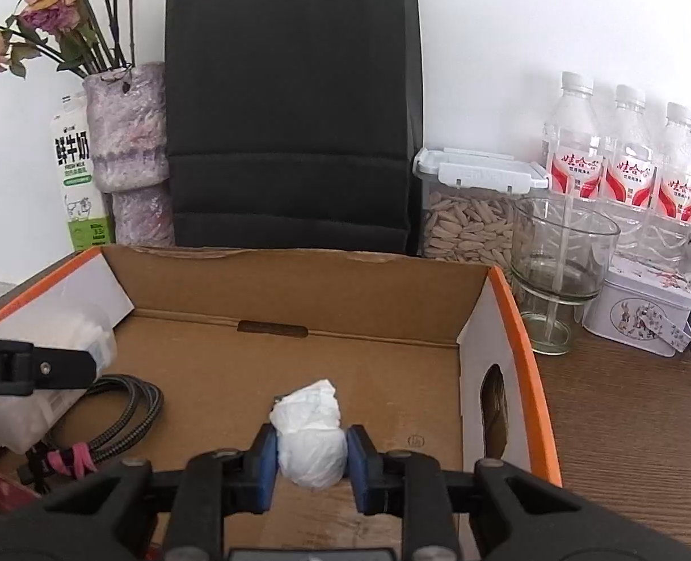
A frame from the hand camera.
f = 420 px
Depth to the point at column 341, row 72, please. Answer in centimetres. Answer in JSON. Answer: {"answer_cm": 33.4}
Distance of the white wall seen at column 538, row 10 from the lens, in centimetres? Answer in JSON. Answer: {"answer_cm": 34.7}
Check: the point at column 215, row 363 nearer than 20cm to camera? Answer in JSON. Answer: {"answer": false}
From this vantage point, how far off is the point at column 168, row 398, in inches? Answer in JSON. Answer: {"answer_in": 10.3}
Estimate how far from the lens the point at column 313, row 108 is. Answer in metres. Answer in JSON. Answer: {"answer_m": 0.357}
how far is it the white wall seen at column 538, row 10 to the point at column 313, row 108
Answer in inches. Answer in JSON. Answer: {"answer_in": 10.7}
